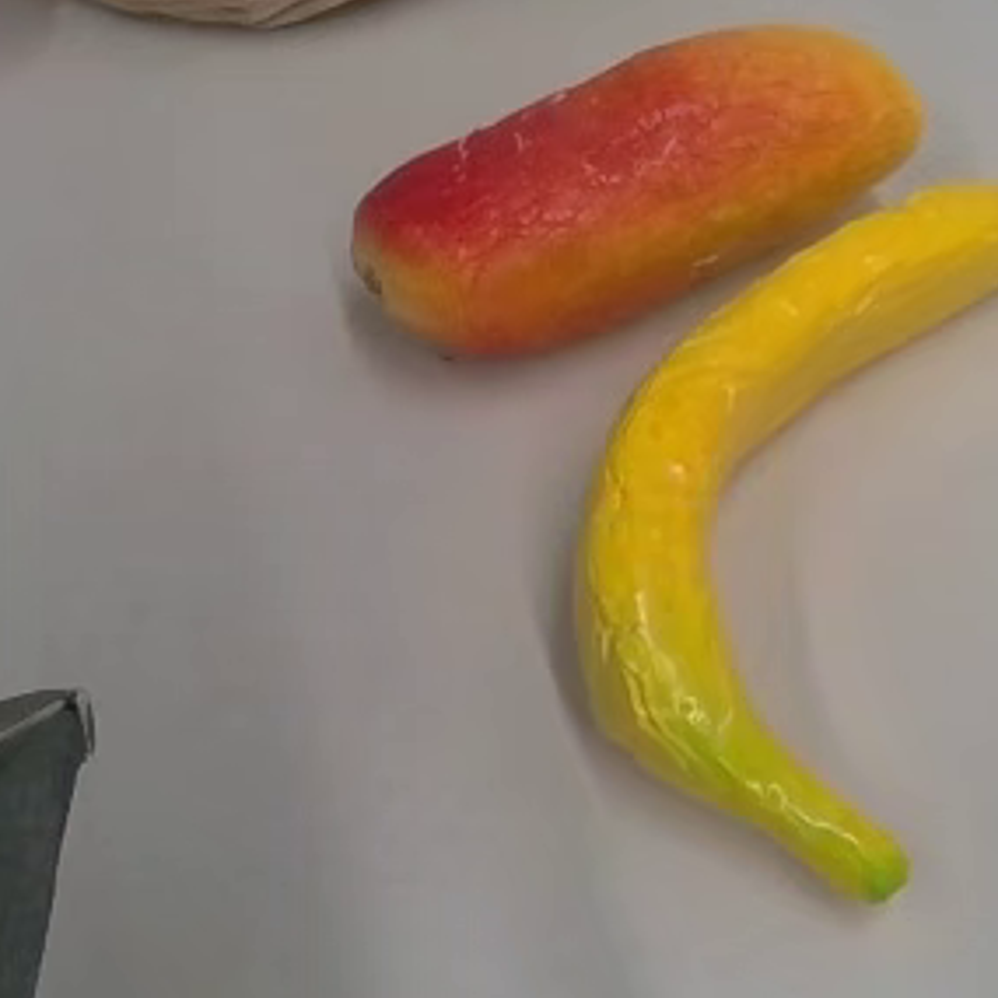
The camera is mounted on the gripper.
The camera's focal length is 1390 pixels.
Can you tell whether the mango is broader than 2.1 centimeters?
Yes
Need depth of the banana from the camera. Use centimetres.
22.2 centimeters
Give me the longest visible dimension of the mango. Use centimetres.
10.9 centimeters
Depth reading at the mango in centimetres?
25.6 centimeters
